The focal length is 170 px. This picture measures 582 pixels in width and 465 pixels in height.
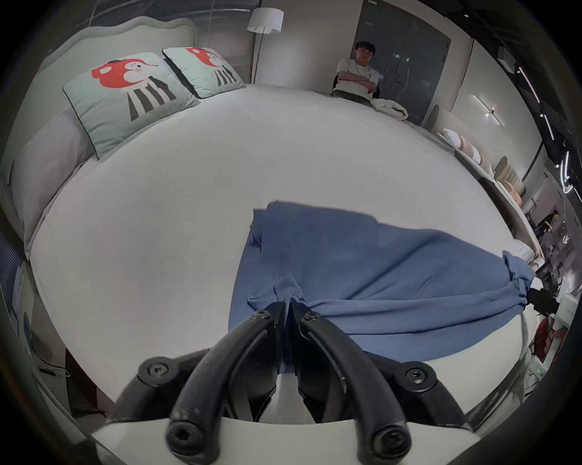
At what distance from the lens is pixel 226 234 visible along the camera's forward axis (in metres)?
0.16

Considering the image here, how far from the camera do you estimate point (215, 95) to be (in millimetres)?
575

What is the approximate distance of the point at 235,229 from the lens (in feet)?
0.53

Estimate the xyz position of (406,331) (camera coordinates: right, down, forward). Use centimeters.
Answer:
(11.3, 9.7, 12.6)

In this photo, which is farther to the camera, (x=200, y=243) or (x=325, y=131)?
(x=325, y=131)

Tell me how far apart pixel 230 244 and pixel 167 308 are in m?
0.08

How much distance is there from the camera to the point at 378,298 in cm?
14.2

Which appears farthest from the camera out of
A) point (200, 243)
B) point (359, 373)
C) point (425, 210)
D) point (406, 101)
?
point (406, 101)

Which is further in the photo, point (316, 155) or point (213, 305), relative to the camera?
point (316, 155)

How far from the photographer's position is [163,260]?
132 millimetres

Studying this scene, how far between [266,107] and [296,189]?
41.8cm

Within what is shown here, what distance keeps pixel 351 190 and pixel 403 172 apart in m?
0.18

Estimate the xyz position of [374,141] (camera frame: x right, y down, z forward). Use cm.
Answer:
(21.5, -23.5, 37.5)

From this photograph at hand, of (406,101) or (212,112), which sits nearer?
(212,112)

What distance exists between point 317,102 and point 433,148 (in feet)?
1.98

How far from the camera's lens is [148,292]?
0.11 m

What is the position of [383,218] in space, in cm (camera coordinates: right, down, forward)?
(11.5, -1.7, 19.5)

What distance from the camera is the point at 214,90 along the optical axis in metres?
0.57

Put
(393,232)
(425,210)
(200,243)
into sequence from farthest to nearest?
(425,210)
(393,232)
(200,243)

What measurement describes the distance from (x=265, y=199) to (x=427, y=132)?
52.79 inches

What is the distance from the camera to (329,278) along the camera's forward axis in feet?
0.50

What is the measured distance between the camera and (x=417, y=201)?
0.773ft

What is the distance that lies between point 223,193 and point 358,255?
0.541ft
